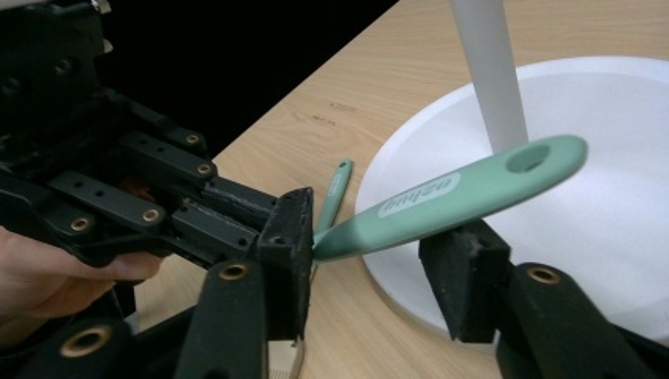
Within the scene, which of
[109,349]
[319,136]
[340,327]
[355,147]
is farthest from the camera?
[319,136]

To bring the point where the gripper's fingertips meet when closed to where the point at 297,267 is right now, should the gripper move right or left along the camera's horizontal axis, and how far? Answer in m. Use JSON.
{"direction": "left", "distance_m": 0.017}

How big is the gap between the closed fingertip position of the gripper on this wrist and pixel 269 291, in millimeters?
47

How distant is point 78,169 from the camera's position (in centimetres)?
14.1

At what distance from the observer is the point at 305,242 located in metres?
0.083

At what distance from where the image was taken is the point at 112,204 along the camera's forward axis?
12.5 cm

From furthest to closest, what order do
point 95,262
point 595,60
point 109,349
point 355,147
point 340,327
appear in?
1. point 355,147
2. point 595,60
3. point 340,327
4. point 95,262
5. point 109,349

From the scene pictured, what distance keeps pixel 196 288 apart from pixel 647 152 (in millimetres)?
317

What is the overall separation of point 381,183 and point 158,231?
159mm

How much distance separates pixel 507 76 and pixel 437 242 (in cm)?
10.6

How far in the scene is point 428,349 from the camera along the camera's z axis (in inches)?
6.55

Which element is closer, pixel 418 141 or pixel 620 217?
pixel 620 217

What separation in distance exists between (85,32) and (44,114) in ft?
0.125

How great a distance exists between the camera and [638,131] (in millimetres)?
178

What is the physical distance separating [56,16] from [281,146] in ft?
0.866

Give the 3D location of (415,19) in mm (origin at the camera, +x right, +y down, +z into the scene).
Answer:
(107, -223, 448)

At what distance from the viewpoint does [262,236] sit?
0.251ft

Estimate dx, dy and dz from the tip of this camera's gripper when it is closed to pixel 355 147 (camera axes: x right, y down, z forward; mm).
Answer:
(11, -45, 201)

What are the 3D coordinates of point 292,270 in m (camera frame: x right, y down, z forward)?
(-0.009, 0.017, 0.073)

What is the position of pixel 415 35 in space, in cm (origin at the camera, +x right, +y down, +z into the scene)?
(9.9, -18.7, 41.6)

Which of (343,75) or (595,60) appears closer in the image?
(595,60)

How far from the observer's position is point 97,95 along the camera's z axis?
15.7 cm

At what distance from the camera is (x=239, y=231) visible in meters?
0.121

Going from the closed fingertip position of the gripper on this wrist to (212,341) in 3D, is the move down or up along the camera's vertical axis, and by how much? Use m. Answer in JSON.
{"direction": "down", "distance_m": 0.017}

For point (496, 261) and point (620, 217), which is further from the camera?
point (620, 217)

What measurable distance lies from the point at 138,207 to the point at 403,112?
9.64 inches

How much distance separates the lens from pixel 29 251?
140mm
